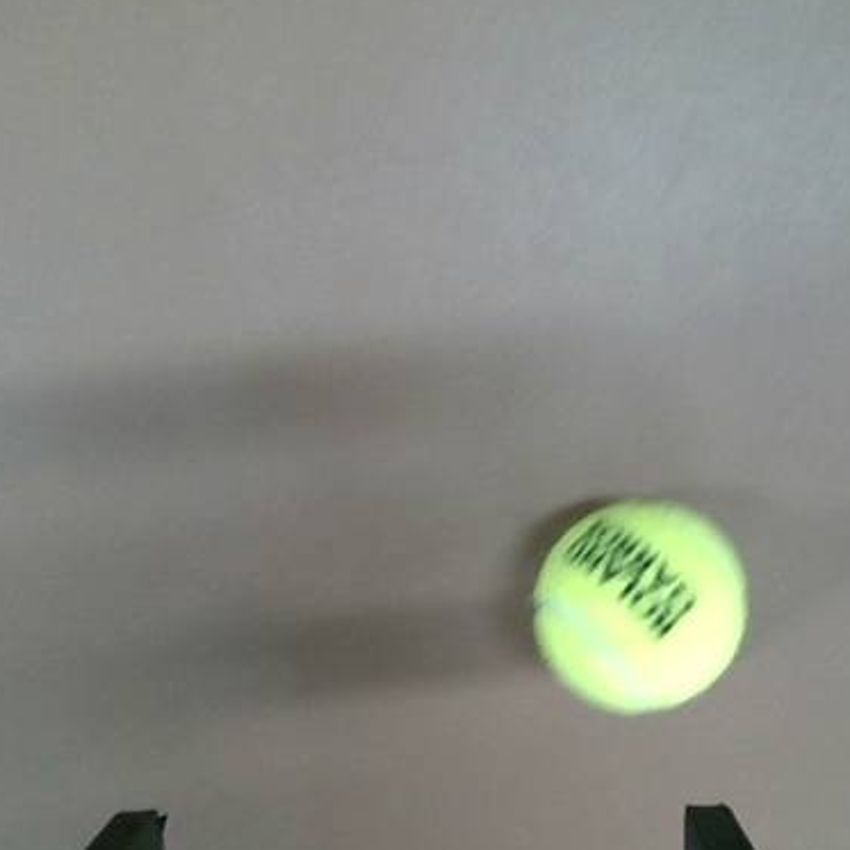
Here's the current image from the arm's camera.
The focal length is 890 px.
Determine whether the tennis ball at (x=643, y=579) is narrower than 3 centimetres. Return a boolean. false
